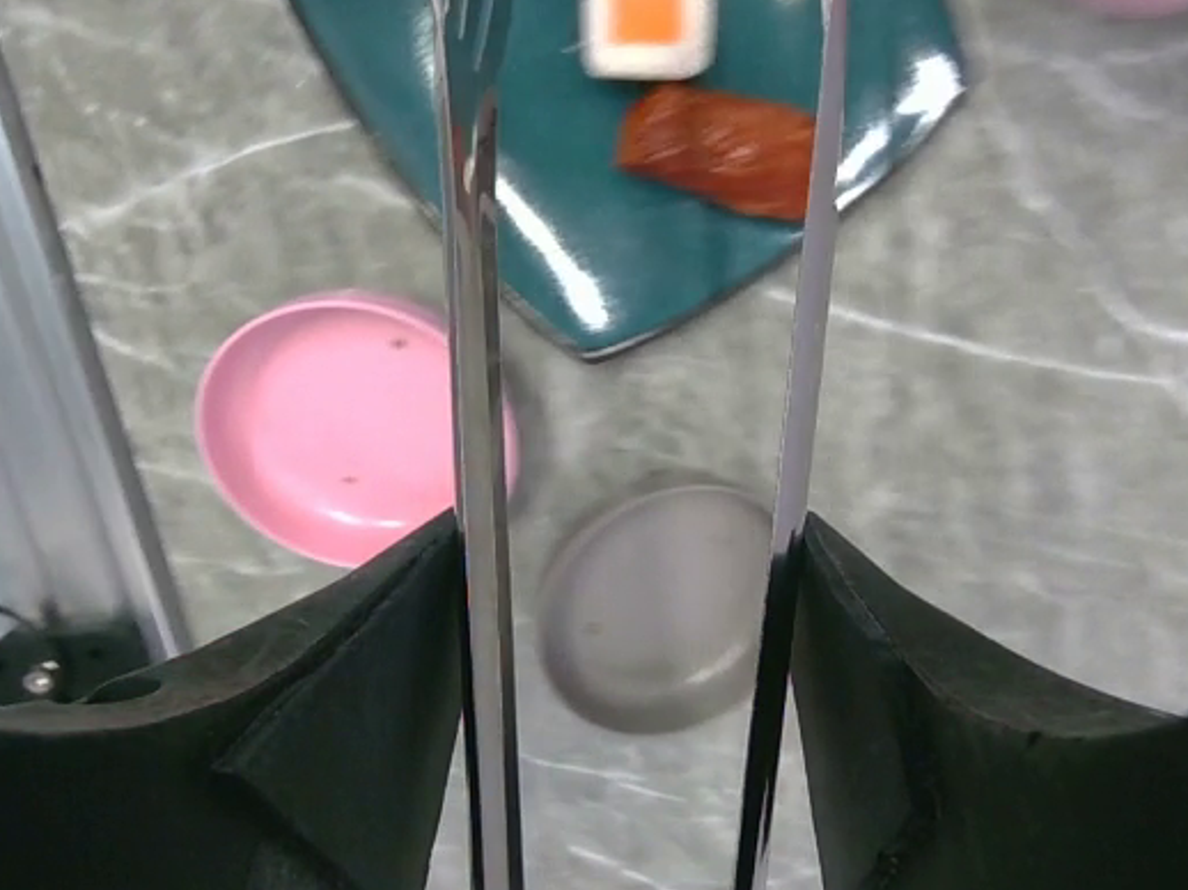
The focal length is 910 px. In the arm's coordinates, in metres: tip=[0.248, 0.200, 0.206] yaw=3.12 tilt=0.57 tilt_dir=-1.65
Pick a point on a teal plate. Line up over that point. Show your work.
Teal plate: pixel (615, 258)
Spot straight below the gripper: (633, 312)
Offset right in the picture: about -0.005 m
Offset up in the picture: about 0.019 m
Picture right, in the arm's axes = (cos(yaw), sin(yaw)) = (cos(3.12), sin(3.12)) = (-1.000, 0.022)
Picture up, in the arm's axes = (-sin(yaw), cos(yaw)) = (-0.022, -1.000)
Move = offset right * picture right + offset up * picture up = -0.005 * (-1.000, 0.022) + 0.019 * (-0.022, -1.000) = (0.005, -0.019) m
Goal = tip + move = (0.248, 0.200) + (0.005, -0.019) = (0.253, 0.181) m
Distance to move = sqrt(0.005^2 + (-0.019)^2) = 0.01965 m
Lined up before moving (within 0.02 m)? 0.01965 < 0.02, so yes
